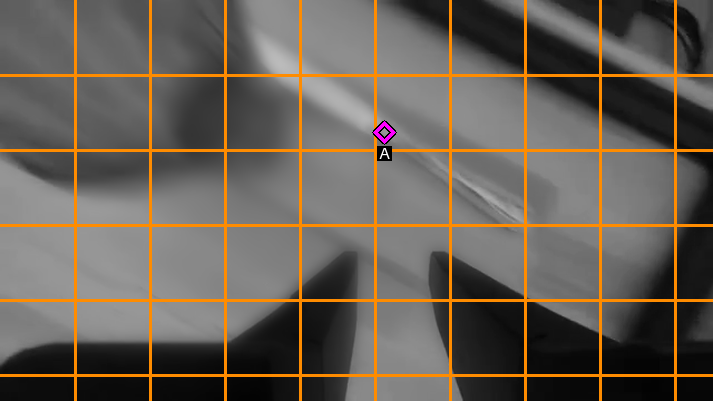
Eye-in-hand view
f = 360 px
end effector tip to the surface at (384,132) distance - 0.133 m
